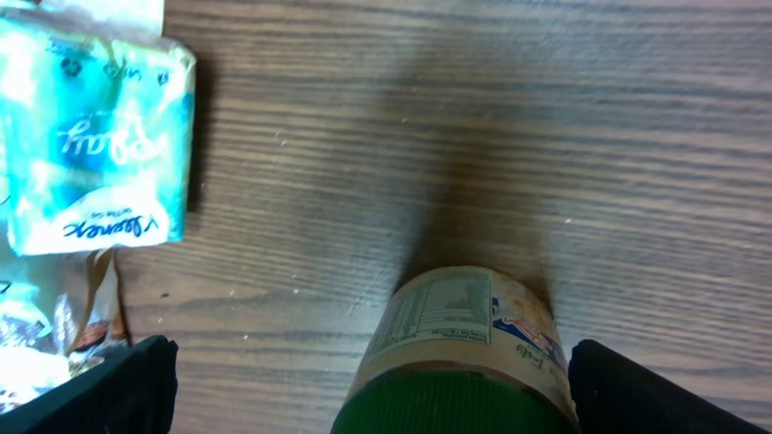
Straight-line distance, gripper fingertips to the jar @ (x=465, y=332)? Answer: Roughly 0.9 inches
